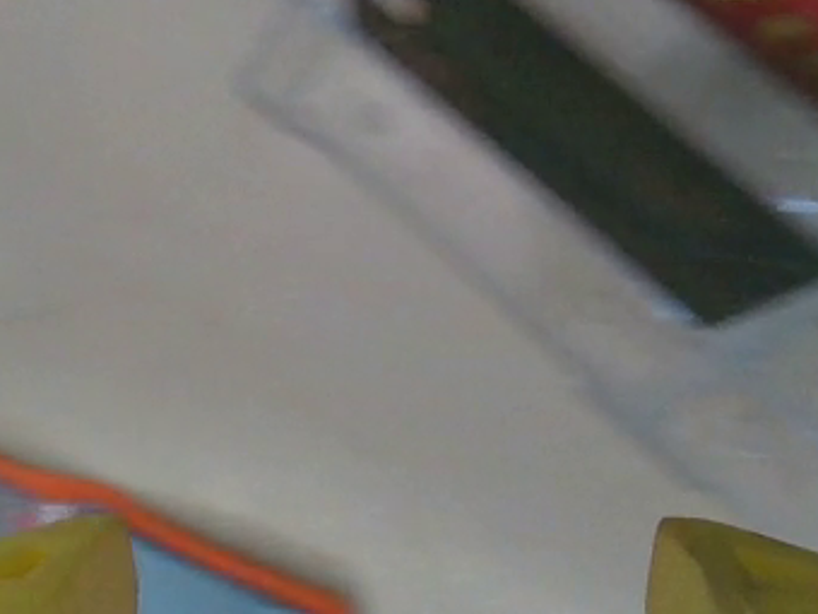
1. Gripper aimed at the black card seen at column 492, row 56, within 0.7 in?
Nope.
